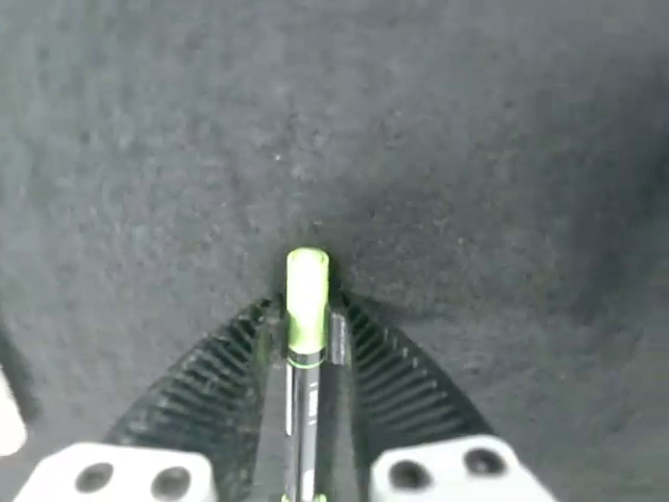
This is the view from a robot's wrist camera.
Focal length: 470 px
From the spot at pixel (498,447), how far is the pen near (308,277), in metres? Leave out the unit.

0.054

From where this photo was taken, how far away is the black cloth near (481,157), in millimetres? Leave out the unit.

97

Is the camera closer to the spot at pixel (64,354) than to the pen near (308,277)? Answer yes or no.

No

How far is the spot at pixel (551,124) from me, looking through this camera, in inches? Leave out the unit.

3.6

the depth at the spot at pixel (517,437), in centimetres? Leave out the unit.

13.9

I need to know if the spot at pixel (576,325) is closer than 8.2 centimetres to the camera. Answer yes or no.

No

